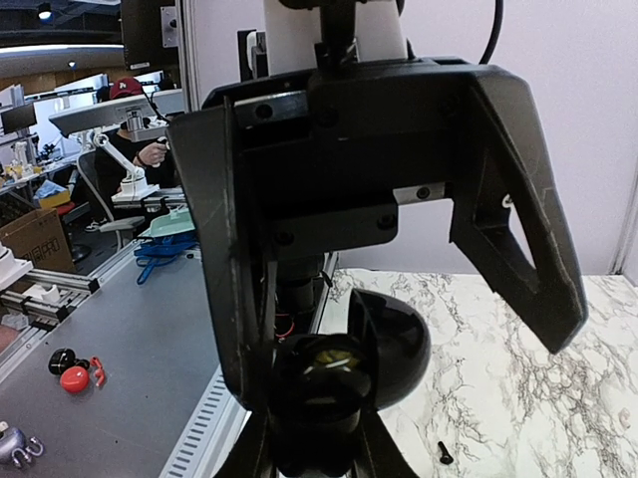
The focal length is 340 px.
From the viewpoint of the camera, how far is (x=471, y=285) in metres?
0.616

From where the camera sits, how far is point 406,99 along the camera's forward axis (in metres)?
0.098

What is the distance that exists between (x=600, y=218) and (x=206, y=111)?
2.868 feet

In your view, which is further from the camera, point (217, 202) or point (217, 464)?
point (217, 464)

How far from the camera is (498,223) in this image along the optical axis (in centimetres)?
11.0

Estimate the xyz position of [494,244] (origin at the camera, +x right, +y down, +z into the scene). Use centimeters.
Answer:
(5.9, 0.2, 9.9)

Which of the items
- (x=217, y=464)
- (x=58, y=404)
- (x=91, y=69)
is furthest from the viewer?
(x=91, y=69)

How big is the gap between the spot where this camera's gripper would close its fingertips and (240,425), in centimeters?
34.1

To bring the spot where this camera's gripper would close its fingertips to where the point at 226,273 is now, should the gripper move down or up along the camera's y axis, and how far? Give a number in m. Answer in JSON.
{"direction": "up", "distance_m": 0.044}

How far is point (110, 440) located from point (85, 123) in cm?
77.1

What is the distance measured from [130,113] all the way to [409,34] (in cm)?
69.8

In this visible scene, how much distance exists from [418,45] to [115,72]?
5.036 m

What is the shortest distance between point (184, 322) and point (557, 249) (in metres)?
0.590

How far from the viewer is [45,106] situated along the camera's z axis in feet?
9.601

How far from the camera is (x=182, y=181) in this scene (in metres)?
0.081

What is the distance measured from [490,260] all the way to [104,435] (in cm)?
47.3

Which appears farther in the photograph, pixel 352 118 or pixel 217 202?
pixel 352 118

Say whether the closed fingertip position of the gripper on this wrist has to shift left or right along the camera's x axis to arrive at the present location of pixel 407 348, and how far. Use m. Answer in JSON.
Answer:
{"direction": "right", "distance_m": 0.018}

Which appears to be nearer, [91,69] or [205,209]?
[205,209]

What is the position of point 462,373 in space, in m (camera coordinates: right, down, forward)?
(0.211, 0.191, 0.421)

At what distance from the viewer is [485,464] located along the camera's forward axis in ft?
0.944

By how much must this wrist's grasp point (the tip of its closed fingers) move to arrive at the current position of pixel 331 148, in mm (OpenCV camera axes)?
(6, -83, 25)

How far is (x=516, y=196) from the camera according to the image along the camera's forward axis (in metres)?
0.076

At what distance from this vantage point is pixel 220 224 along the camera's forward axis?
74mm

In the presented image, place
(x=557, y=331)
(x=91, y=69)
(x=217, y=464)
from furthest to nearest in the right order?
(x=91, y=69) > (x=217, y=464) > (x=557, y=331)

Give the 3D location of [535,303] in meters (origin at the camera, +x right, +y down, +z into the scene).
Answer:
(0.057, 0.017, 0.073)

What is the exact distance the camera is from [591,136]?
541 mm
